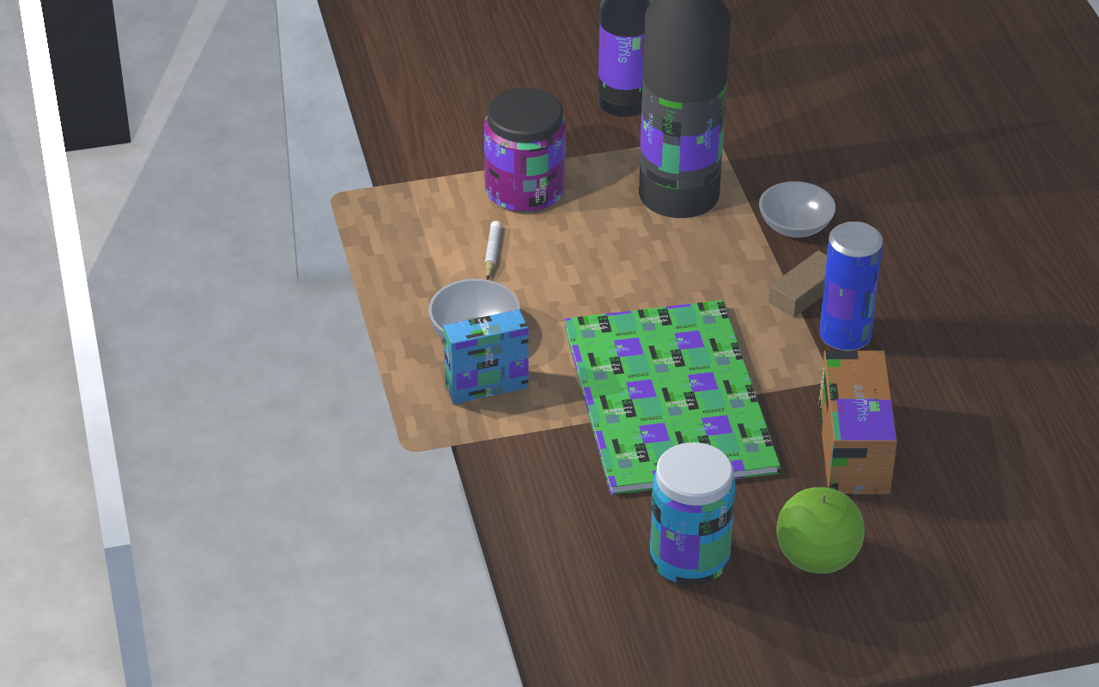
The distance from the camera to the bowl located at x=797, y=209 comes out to 2.8m.
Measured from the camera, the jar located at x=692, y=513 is 2.4m away.
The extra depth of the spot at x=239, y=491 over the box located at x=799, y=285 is 0.9m.
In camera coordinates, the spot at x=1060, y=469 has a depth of 2.5m.
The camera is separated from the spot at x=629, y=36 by 2.9m.
